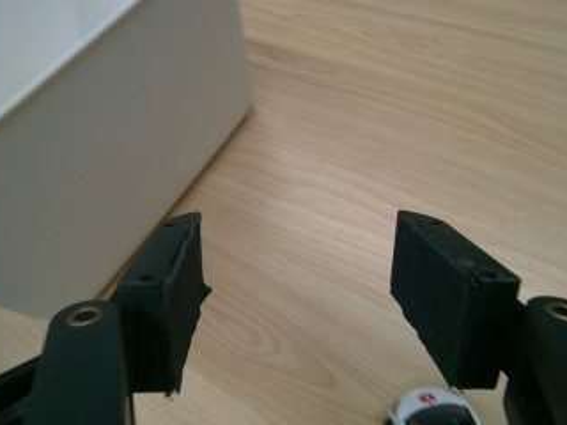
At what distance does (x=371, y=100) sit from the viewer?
1.084 feet

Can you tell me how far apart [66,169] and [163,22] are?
9.1 centimetres

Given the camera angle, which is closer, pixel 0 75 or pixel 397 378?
pixel 397 378

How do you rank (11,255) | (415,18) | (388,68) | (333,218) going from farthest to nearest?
1. (415,18)
2. (388,68)
3. (333,218)
4. (11,255)

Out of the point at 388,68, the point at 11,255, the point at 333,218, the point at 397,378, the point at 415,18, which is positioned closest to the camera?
the point at 11,255

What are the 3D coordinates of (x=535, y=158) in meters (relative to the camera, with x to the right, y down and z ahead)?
(0.184, -0.039, 0.288)

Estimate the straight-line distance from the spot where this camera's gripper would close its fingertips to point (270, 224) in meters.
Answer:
0.17

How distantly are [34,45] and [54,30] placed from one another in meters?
0.02

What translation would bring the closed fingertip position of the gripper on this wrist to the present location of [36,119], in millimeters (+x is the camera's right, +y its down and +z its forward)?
(-109, -46, 46)

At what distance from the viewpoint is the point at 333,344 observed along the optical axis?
23.4 centimetres

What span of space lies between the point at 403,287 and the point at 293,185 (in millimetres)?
201

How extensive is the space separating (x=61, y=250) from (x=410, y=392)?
0.666 ft

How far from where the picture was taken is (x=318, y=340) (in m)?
0.24

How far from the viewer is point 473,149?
29.6 centimetres

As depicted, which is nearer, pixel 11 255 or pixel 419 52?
pixel 11 255

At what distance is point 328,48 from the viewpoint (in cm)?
36.8

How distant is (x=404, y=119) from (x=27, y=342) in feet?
1.06

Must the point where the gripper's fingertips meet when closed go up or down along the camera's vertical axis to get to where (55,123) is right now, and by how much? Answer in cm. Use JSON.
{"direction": "up", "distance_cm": 4.7}

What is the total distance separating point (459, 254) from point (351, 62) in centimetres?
31.4

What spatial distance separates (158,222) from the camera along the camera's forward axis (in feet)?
0.90

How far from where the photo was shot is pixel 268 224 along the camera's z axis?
0.914 feet

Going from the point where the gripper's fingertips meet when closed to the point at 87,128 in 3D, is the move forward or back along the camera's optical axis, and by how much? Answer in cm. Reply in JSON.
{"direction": "forward", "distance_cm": 7.1}

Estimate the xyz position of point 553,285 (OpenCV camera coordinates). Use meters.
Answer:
(0.164, 0.045, 0.241)

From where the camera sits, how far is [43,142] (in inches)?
6.54

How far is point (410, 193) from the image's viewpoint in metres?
0.28

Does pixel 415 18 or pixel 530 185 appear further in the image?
pixel 415 18

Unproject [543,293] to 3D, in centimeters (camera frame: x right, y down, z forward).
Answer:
(15.6, 4.9, 23.8)
